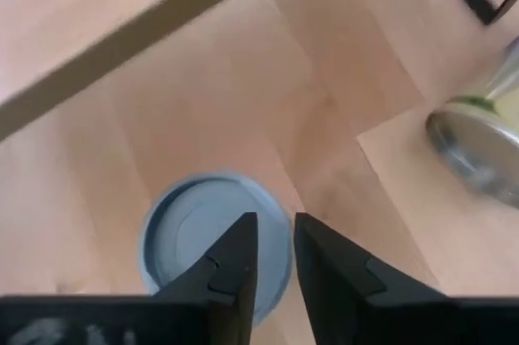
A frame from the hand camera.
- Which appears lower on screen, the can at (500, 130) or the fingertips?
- In the image, the fingertips appear lower than the can at (500, 130).
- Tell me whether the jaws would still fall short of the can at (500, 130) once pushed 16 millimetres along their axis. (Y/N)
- Y
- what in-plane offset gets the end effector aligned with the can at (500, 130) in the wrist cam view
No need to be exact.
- 88 millimetres to the right and 27 millimetres up in the tool frame.
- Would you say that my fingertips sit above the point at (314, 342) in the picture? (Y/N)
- Y.
